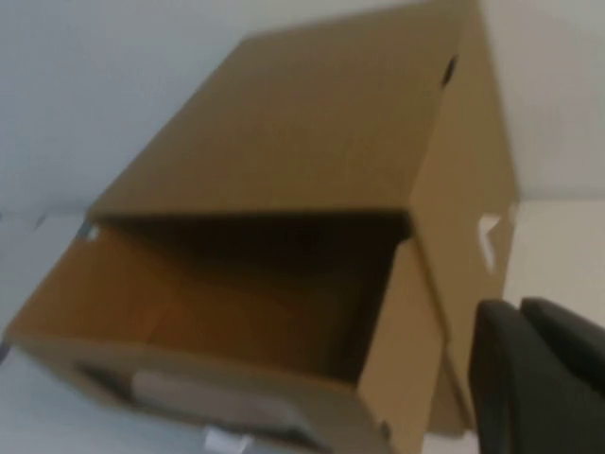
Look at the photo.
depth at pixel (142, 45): 73.0 centimetres.
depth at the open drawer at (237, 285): 61.1 centimetres.
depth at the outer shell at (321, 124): 48.2 centimetres.
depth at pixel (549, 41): 56.0 centimetres.
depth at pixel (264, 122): 52.3 centimetres.
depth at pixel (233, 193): 45.4 centimetres.
